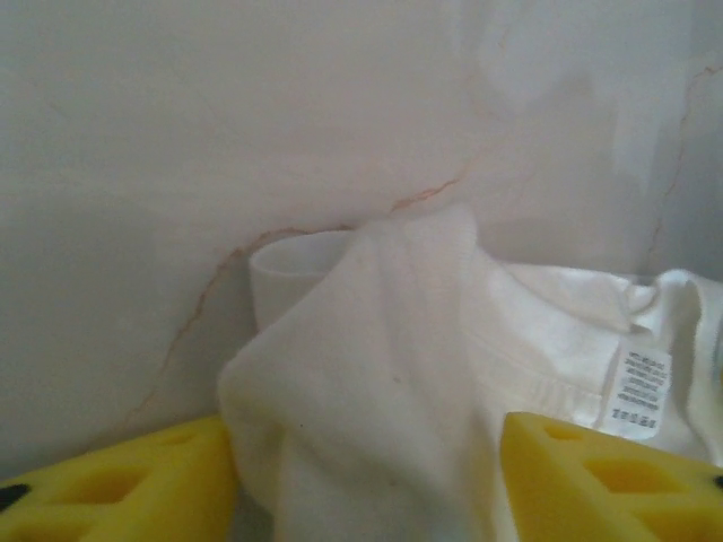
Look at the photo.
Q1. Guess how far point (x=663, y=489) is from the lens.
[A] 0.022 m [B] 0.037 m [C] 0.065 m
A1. C

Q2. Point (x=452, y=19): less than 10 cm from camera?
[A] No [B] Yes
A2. A

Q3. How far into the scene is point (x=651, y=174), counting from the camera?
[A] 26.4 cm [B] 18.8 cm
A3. B

